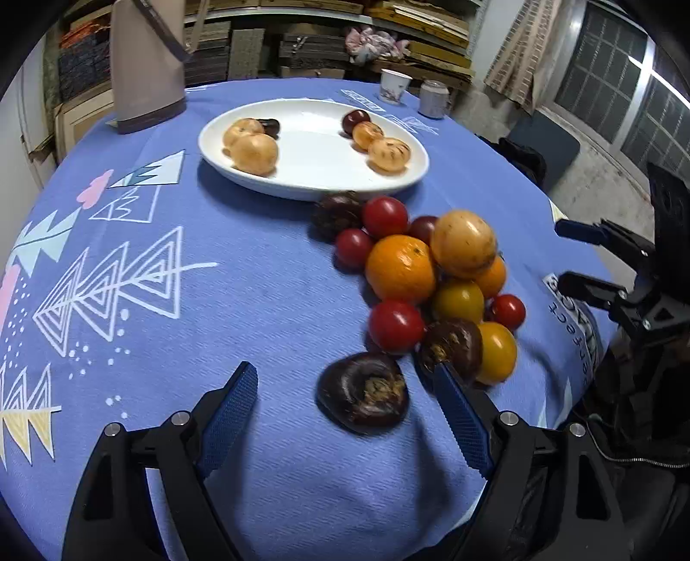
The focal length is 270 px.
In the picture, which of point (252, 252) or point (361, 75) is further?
point (361, 75)

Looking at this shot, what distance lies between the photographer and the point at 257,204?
0.213m

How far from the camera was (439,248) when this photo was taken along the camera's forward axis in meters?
0.146

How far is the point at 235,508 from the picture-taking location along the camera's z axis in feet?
0.291

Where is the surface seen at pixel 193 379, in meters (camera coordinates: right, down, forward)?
(-0.084, 0.047, 0.123)

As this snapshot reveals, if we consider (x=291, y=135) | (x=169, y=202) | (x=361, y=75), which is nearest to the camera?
(x=169, y=202)

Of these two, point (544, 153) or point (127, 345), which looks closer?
point (127, 345)

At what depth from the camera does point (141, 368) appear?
0.385ft

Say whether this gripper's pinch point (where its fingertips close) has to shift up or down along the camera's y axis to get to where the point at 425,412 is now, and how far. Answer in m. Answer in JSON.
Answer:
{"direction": "down", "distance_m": 0.033}

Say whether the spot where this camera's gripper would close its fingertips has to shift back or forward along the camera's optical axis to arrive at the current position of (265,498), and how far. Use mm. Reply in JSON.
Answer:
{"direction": "back", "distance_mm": 35}

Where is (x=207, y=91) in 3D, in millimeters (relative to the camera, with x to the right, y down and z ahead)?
(-319, -466, 416)

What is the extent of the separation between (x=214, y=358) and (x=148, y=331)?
0.051m

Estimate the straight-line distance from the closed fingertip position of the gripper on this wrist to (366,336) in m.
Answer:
0.033

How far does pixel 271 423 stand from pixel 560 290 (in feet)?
0.637

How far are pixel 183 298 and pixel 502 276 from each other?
220 millimetres

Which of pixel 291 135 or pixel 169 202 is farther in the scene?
pixel 291 135

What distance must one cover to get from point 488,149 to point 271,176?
1.575 feet

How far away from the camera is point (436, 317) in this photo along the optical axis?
0.162 meters

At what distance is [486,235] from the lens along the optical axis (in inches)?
5.18

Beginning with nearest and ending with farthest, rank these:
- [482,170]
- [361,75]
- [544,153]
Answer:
[482,170], [544,153], [361,75]

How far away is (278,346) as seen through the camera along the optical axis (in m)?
0.146

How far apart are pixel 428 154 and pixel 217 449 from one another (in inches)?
16.49

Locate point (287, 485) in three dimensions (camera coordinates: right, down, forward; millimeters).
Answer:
(-28, 93, 102)

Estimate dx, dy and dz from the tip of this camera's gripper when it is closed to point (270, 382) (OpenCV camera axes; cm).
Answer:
(-4.0, 1.3, 0.2)

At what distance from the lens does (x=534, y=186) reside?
396 mm

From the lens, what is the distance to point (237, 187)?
0.729 feet

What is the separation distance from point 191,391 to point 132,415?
4.3 cm
